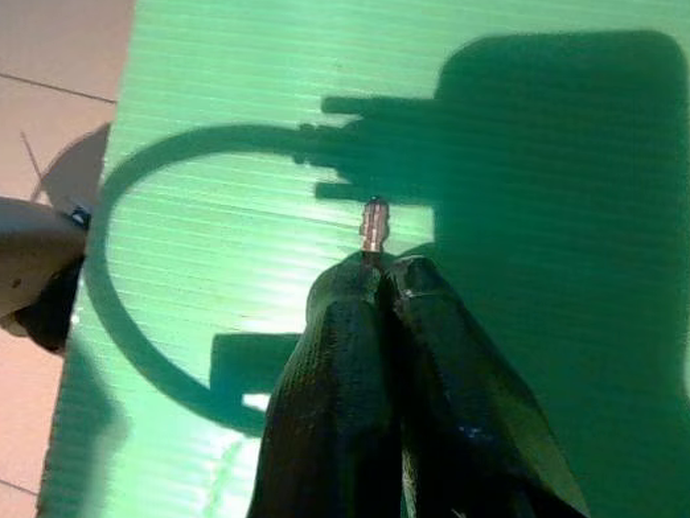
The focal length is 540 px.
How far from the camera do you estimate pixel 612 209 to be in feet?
0.349

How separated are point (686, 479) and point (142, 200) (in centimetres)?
12.5

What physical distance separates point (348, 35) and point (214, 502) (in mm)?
104

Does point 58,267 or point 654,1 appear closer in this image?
point 654,1

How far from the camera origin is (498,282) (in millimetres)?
109

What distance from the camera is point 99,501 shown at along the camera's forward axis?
0.387ft

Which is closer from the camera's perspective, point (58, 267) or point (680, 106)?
point (680, 106)

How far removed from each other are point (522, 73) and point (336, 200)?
4.6 centimetres

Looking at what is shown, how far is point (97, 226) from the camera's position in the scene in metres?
0.118

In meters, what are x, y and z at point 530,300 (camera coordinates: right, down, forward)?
(0.037, 0.009, 0.108)

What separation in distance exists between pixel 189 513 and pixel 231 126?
3.31 inches

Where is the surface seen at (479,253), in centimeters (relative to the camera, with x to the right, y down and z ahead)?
(2.7, -0.1, 10.9)

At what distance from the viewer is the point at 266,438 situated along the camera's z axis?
0.065m

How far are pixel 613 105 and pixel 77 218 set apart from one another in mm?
388

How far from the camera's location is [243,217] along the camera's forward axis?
114mm

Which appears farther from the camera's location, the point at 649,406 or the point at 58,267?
the point at 58,267

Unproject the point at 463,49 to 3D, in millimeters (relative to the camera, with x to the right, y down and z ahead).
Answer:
(25, -43, 109)

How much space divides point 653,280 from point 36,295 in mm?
323

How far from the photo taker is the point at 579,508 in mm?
62

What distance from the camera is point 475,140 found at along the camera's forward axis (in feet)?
0.361

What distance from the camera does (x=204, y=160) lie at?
0.115m
